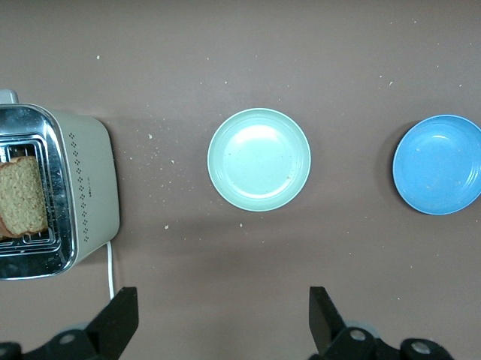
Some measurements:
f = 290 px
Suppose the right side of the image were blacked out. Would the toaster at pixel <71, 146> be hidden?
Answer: no
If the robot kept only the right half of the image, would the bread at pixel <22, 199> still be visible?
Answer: no
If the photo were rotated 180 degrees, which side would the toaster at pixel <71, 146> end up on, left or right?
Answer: right
